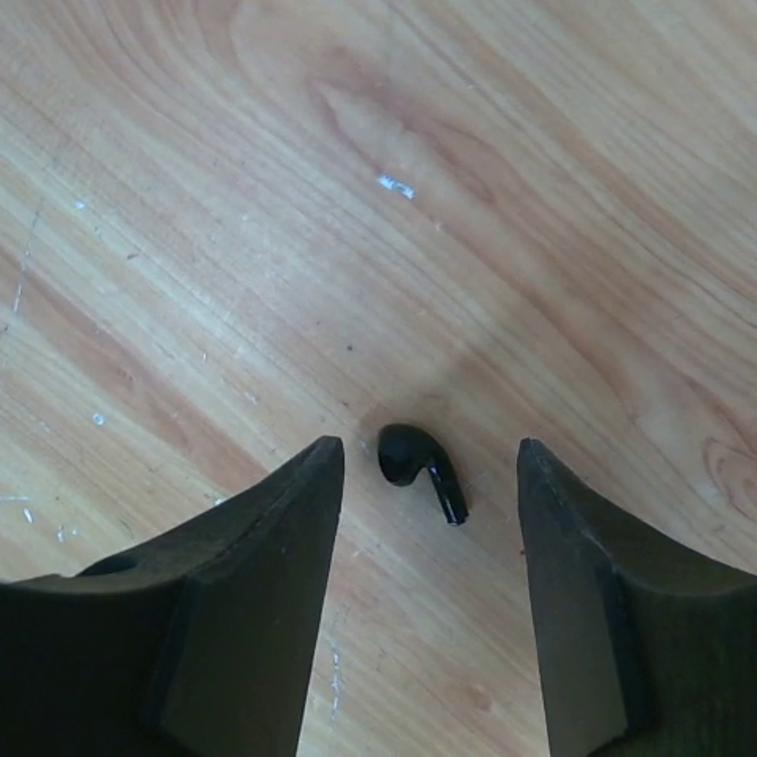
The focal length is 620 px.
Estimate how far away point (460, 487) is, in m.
0.161
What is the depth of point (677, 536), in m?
0.159
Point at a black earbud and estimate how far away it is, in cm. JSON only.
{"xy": [408, 449], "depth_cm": 15.1}
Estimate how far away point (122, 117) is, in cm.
14.7
